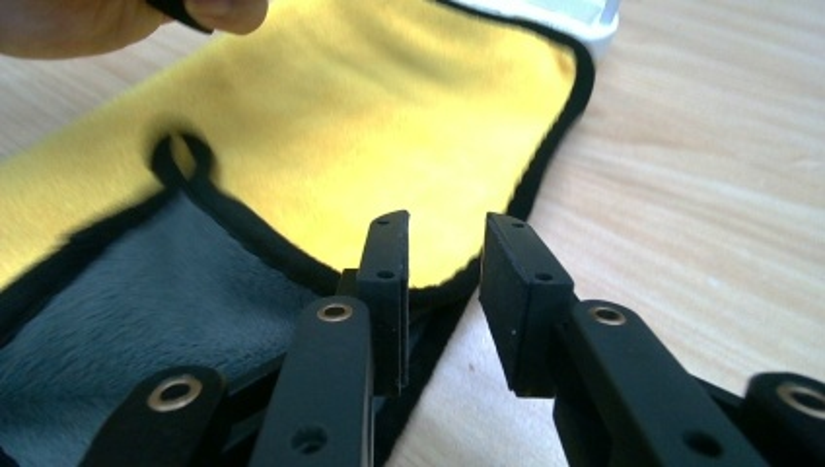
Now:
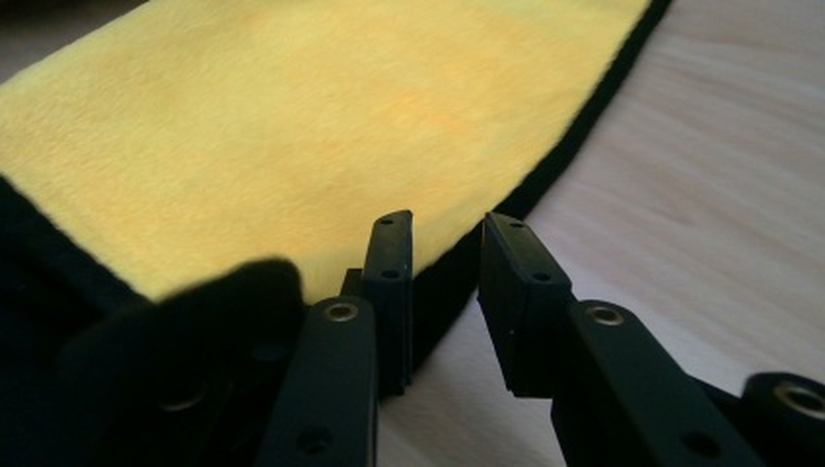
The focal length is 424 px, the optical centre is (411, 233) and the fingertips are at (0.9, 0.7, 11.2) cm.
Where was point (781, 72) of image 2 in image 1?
[699, 173]
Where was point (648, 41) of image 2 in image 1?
[564, 140]
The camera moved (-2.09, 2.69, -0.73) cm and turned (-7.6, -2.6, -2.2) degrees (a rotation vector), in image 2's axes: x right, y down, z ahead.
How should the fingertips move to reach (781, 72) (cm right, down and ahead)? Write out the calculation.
Match in image 1: (699, 173)
Lens distortion: small
With the camera's turn undone = (699, 173) rotated by (7.6, 2.6, 2.2) degrees = (740, 123)
Parallax in y = 123 - 72 = 51 px
Pixels from centre = 123 - 233 = -110 px
Depth = (focal length * move down - pixels from centre * move ahead) / parallax = (424 * 2.69 - (-110) * (-0.73)) / 51 = (1140.56 - 80.3) / 51 = 1060.26 / 51 = 20.8 cm
Right of the camera = (x - centre x) * depth / focal length = (781 - 411) * 20.8 / 424 = 18.2 cm
Down from the camera = (y - centre y) * depth / focal length = (72 - 233) * 20.8 / 424 = -7.9 cm
From the fingertips = (right, down, depth) - fingertips = (18.2, -7.9, 20.8) - (0.9, 0.7, 11.2) = (17.3, -8.6, 9.6) cm
Between the fingers? no
